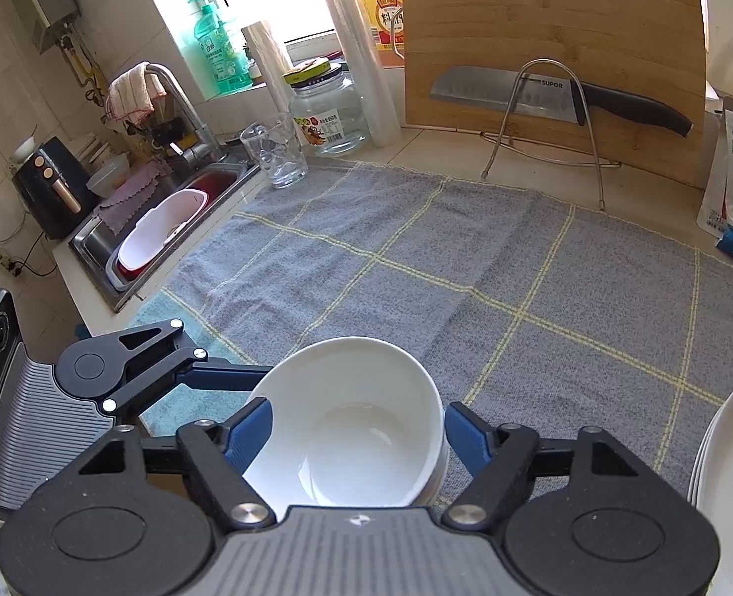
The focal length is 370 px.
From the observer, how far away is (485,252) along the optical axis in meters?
0.333

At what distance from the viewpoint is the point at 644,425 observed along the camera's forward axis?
190 mm

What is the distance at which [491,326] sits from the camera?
282 mm

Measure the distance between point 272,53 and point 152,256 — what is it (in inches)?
18.09

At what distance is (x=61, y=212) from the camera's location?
0.840 m

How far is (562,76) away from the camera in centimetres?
28.4

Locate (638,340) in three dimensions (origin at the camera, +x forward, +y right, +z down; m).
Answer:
(0.230, 0.213, 0.030)

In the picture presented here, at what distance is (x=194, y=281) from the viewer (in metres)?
0.434

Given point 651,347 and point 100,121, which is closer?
point 651,347

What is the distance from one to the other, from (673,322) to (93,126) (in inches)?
74.71

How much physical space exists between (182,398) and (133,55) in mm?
1085

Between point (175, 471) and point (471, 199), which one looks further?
point (471, 199)

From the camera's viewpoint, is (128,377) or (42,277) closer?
(128,377)

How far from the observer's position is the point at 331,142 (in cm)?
53.5

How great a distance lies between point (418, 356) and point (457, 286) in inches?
2.99

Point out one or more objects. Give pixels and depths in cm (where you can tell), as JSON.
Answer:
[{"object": "white-and-red basin", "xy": [161, 228], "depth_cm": 68.6}, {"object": "sink", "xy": [94, 238], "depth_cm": 84.0}, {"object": "top bowl", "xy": [347, 421]}, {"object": "checked cloth", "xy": [471, 288], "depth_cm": 30.5}]

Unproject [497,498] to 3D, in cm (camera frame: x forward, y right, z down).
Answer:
(5.7, 2.4, 3.6)

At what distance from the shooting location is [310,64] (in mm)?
472
